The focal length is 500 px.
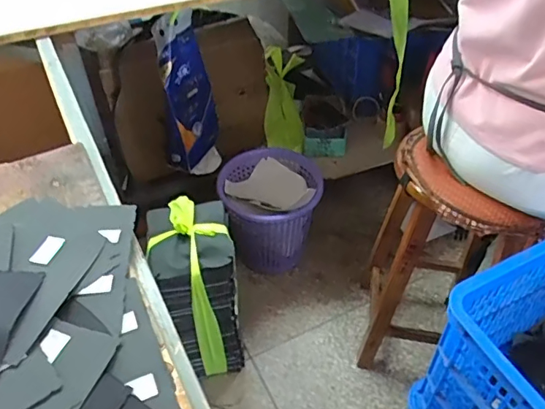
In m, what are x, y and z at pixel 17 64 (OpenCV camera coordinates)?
(-0.543, -0.298, 1.060)

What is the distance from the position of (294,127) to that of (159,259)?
39.78 inches

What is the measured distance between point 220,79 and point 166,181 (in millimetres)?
419

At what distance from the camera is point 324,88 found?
205.8cm

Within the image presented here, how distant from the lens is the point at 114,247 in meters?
0.54

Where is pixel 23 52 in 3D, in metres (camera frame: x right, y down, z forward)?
(-0.525, -0.320, 1.049)

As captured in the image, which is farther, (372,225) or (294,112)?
(294,112)

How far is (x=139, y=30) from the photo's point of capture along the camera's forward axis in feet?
6.04

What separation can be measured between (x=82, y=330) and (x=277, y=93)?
5.287 ft

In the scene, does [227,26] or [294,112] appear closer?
[227,26]

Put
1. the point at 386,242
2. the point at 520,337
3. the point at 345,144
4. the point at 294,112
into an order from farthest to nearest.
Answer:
the point at 294,112
the point at 345,144
the point at 386,242
the point at 520,337

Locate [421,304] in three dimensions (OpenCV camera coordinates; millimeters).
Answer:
(434, 291, 1450)

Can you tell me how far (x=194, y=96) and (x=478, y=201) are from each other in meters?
0.89

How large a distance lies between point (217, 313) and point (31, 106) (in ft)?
2.03

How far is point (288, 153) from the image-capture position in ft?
4.96

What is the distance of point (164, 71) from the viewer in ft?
4.37

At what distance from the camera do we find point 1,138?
1115mm

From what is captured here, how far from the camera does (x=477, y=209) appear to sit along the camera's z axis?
0.83 metres

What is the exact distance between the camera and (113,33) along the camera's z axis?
1765 millimetres

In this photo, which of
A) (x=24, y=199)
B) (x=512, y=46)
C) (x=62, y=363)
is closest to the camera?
(x=62, y=363)

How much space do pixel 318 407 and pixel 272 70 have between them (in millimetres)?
1281

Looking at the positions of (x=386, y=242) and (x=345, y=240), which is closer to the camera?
(x=386, y=242)

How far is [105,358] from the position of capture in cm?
43.4
